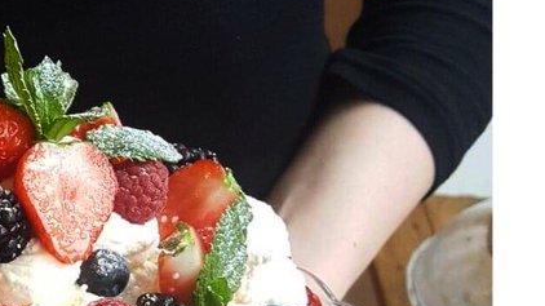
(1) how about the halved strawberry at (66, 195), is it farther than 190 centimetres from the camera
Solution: no
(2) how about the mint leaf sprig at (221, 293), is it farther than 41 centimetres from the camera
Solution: yes
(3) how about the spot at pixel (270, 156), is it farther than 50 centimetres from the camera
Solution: yes
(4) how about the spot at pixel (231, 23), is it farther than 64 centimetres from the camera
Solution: yes
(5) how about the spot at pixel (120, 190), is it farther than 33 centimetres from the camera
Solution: yes
